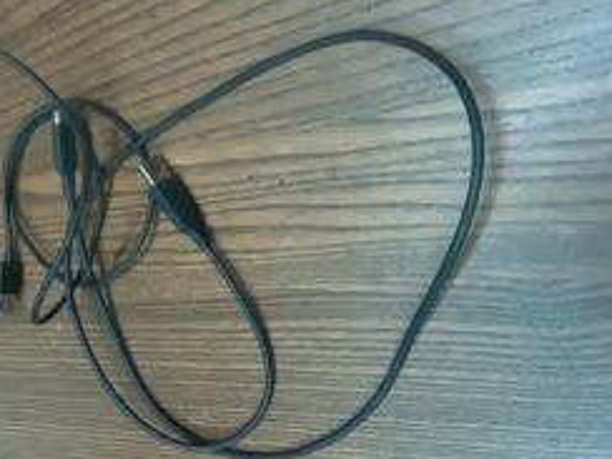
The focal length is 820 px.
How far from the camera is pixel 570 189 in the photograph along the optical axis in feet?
1.06

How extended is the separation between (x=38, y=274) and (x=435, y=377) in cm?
21.7

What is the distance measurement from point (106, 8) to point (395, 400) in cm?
22.5

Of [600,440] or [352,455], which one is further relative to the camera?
[352,455]

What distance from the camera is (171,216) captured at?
1.265ft

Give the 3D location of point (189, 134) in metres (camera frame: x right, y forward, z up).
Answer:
(-0.055, 0.380, 0.044)

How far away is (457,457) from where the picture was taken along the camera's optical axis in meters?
0.36

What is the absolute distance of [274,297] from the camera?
37.7 centimetres

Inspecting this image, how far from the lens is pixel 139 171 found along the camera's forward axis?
0.39m

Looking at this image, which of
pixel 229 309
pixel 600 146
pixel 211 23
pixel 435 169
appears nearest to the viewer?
pixel 600 146

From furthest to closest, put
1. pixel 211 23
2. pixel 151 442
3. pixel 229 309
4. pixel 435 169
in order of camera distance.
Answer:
1. pixel 151 442
2. pixel 229 309
3. pixel 211 23
4. pixel 435 169

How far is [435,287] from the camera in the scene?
341mm

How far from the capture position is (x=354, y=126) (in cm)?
34.9

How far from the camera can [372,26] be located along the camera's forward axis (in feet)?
1.11

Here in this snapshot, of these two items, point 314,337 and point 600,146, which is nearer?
point 600,146

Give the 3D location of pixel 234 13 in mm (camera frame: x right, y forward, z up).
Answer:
(-32, 360, 94)

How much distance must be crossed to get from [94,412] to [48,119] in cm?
16.1

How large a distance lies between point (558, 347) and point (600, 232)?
0.157 feet

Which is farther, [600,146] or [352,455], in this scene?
[352,455]

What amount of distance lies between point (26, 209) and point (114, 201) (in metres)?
0.06

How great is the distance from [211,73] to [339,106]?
62 mm

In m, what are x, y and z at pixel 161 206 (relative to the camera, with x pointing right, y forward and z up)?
(-0.070, 0.386, 0.011)

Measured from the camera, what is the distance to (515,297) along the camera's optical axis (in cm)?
33.7
